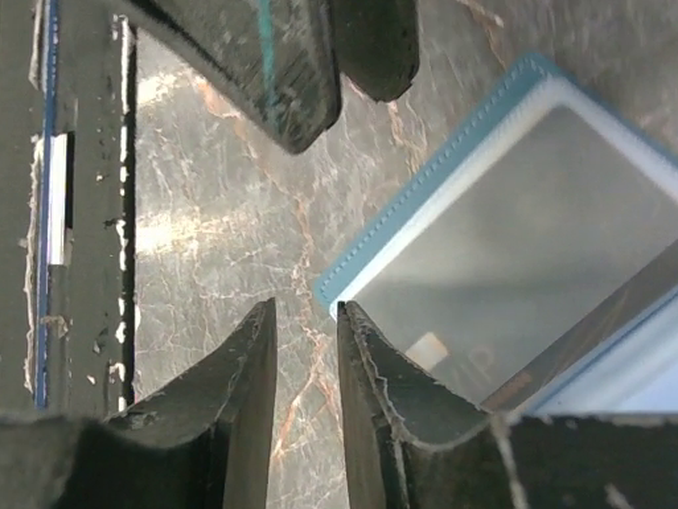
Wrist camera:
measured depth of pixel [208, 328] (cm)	22.9
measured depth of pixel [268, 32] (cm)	9.0
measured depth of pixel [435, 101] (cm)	19.0
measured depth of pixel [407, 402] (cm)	8.2
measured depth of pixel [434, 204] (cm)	17.2
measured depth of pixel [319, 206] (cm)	20.8
